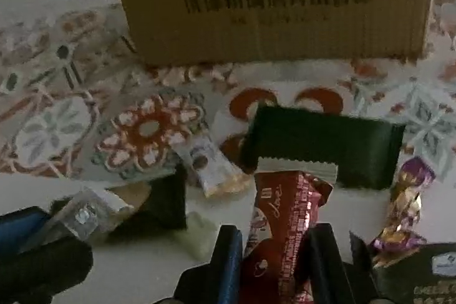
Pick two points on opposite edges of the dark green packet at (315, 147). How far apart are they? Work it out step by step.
True size: about 8.7 cm
Edge pixels: (245, 137), (397, 159)
Size in pixels = sqrt((397 - 245)^2 + (159 - 137)^2) = 154 px
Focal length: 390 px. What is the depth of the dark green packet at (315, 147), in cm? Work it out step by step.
Distance from the camera = focal length * true size / size in pixels = 390 * 8.7 / 154 = 22.0 cm
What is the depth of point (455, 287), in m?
0.140
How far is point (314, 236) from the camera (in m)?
0.110
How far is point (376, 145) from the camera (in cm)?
20.7
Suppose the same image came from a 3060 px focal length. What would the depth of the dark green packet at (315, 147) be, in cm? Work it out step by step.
Distance from the camera = focal length * true size / size in pixels = 3060 * 8.7 / 154 = 172.9 cm
